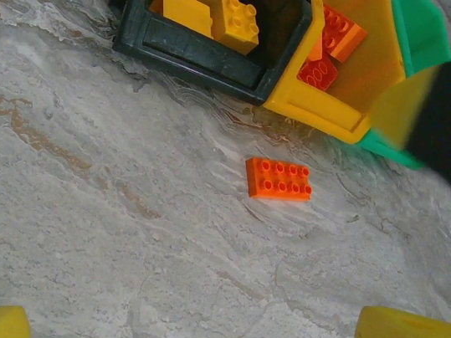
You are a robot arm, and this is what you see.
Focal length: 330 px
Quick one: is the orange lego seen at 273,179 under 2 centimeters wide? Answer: no
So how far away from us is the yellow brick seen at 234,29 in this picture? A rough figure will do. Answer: 23 centimeters
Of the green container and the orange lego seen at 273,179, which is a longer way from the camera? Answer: the green container
